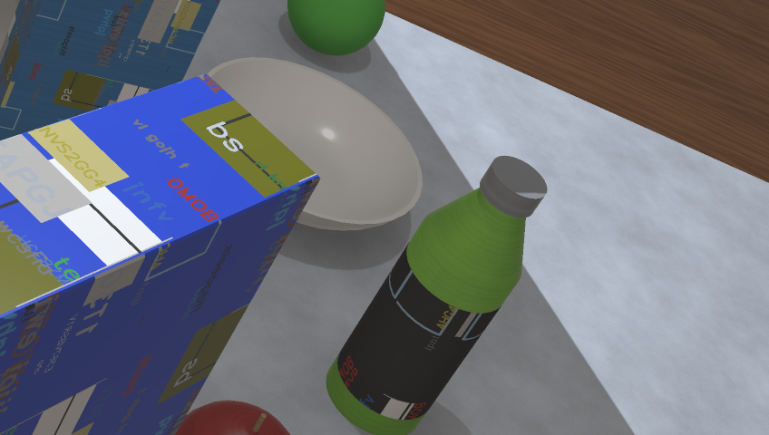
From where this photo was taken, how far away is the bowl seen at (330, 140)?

39.1 in.

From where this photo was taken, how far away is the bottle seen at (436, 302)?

30.3 in.

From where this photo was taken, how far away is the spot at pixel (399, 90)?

43.1 in.

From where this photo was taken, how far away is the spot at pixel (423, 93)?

43.5 in.

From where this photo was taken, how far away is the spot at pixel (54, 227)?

18.9 in.

